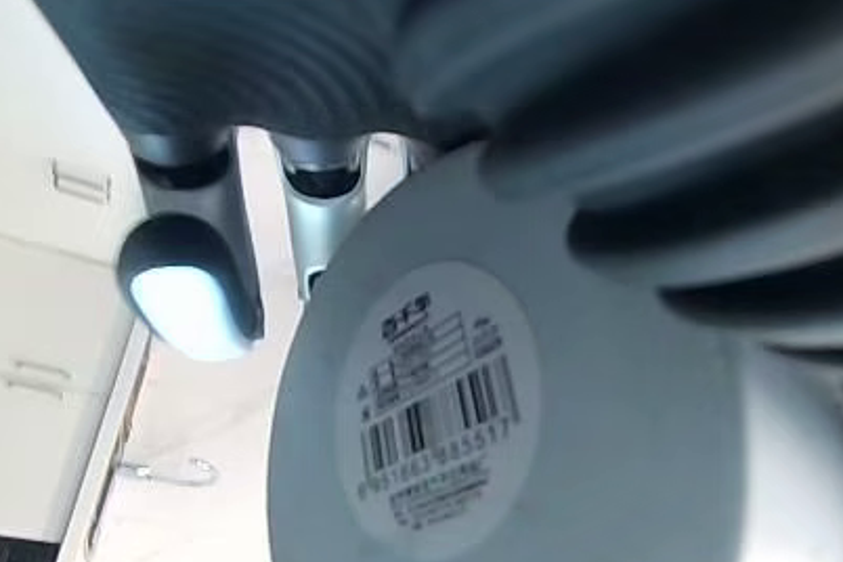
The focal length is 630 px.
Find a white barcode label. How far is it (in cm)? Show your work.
Pixel: (439, 386)
Edges: (431, 267), (445, 559)
Apparent size = sqrt((445 - 431)^2 + (559 - 267)^2) = 292 px
Physical size ≈ 4.1 cm
Depth = focal length * physical size / apparent size = 630 * 4.1 / 292 = 8.8 cm
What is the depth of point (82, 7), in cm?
7.0
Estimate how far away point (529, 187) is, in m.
0.064
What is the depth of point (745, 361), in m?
0.063
